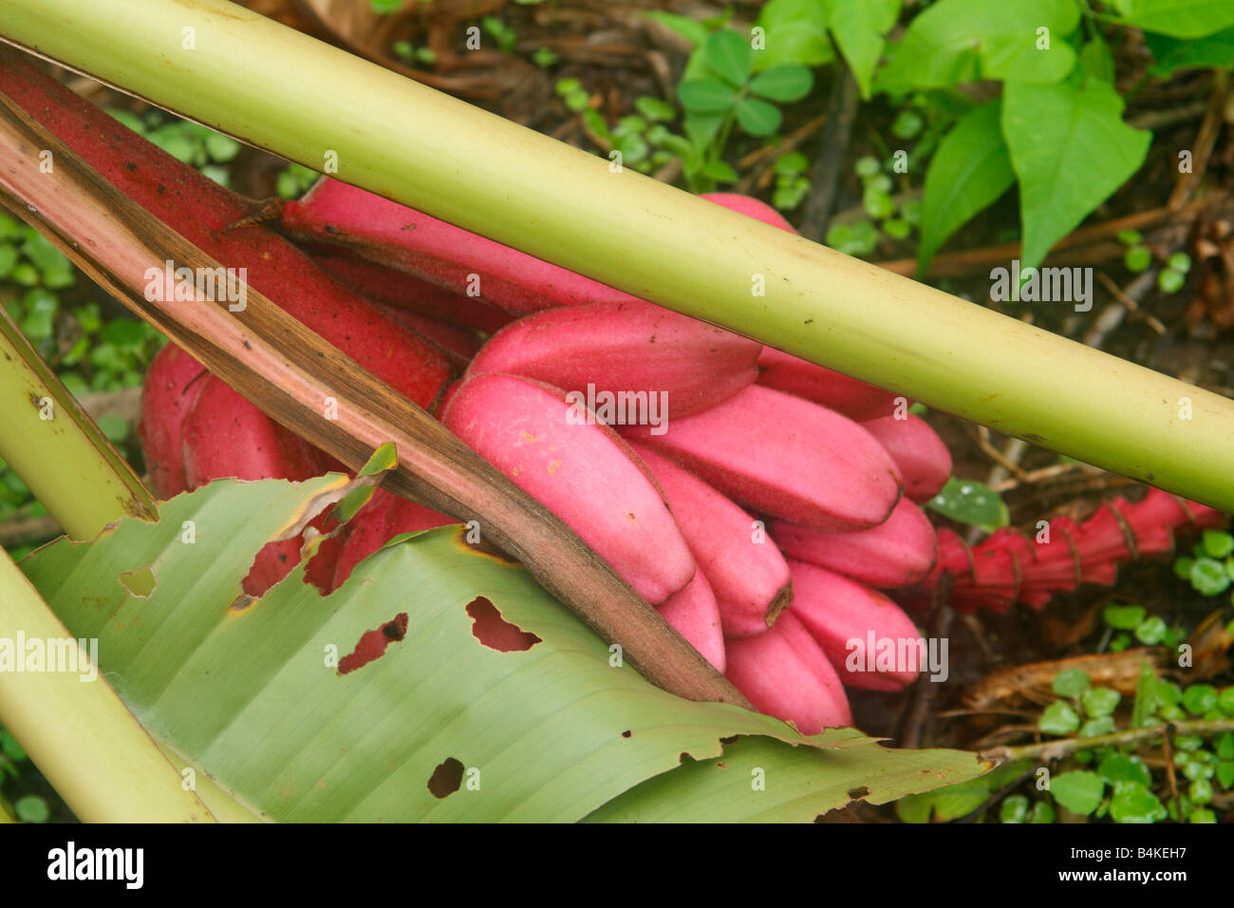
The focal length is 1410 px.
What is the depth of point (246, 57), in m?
0.329
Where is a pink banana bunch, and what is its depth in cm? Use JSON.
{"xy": [682, 457], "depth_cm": 40.1}
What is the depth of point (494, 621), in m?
0.349
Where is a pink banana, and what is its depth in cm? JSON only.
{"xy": [439, 250], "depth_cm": 39.2}
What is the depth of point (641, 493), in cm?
36.7
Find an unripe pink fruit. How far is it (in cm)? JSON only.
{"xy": [626, 354], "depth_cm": 37.9}
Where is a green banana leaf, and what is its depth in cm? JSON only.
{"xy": [420, 682], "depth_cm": 34.0}
